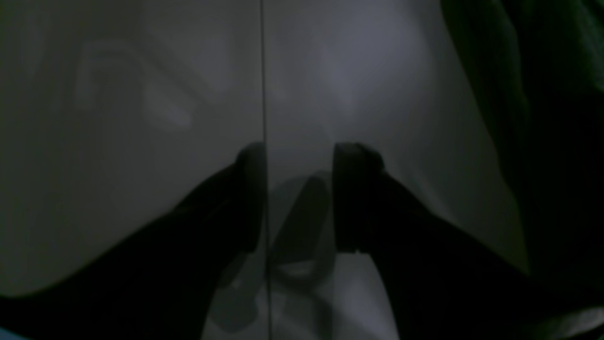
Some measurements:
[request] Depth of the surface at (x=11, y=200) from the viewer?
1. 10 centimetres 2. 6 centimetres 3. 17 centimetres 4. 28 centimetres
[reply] 1
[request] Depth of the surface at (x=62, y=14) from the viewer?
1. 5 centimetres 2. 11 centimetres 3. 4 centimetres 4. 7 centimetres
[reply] 2
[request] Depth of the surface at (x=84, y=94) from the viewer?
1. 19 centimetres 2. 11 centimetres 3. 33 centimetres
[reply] 2
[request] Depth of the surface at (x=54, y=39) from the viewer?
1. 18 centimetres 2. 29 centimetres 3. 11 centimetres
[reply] 3
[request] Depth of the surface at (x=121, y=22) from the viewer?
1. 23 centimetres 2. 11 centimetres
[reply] 2
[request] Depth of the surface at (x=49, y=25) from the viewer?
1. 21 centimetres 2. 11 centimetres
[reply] 2
